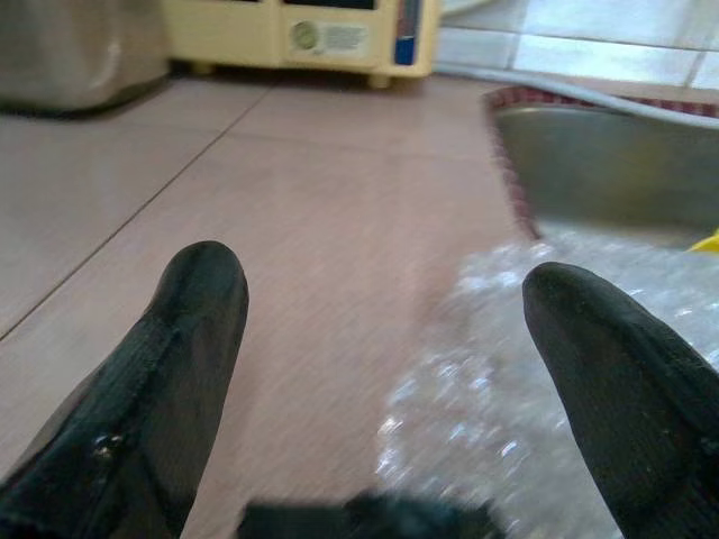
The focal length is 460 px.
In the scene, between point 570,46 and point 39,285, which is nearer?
point 39,285

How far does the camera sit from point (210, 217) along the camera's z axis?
0.219 m

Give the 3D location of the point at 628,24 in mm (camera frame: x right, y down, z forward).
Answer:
(276, -257, 469)

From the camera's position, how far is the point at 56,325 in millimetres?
159

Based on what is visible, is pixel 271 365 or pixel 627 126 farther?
pixel 627 126

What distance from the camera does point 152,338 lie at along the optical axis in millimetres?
67

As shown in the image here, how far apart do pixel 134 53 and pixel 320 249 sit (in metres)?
0.233

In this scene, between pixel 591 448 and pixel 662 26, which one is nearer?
pixel 591 448

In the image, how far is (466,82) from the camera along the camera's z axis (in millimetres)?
447

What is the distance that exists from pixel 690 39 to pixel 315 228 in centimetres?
49.7

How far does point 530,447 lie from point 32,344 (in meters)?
0.159

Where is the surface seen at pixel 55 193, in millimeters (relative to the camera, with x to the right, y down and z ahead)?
(-155, -38, 226)

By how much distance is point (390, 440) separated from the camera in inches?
5.02

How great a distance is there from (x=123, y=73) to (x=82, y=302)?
21.5 centimetres

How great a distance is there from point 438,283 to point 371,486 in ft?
0.310

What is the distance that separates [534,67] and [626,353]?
0.514 m

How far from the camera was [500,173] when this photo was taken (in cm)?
28.9

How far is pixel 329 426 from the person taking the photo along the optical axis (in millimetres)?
132

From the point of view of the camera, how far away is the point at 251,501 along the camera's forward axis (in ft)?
0.376

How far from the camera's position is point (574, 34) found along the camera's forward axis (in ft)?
1.570

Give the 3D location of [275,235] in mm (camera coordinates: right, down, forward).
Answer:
(-41, -16, 212)

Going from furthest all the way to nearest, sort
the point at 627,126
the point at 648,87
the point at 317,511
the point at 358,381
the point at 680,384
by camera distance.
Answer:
the point at 648,87 > the point at 627,126 > the point at 358,381 > the point at 317,511 > the point at 680,384

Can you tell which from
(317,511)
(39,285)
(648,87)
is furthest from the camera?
(648,87)
